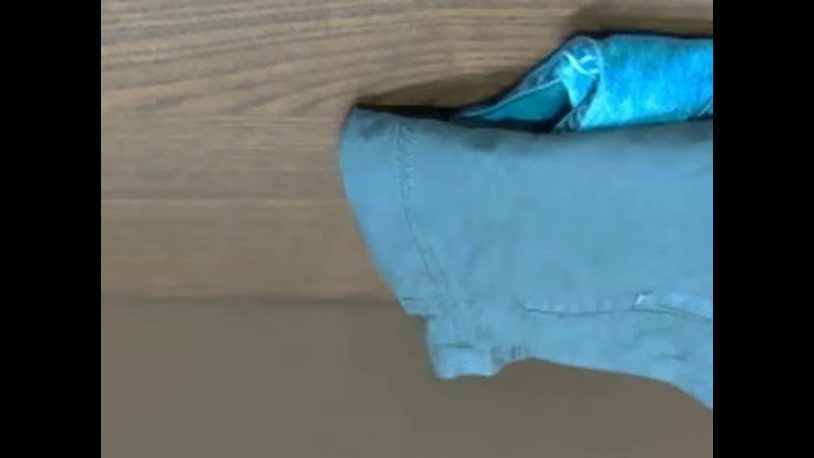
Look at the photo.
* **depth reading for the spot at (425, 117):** 16.0 inches
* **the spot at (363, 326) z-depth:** 24.2 inches
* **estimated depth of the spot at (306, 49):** 14.0 inches
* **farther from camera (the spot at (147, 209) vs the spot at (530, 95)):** the spot at (147, 209)
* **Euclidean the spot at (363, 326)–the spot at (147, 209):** 8.4 inches
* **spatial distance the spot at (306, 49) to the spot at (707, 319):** 10.8 inches
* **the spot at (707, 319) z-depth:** 17.5 inches
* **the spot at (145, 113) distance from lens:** 15.3 inches
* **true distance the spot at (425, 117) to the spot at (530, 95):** 2.5 inches
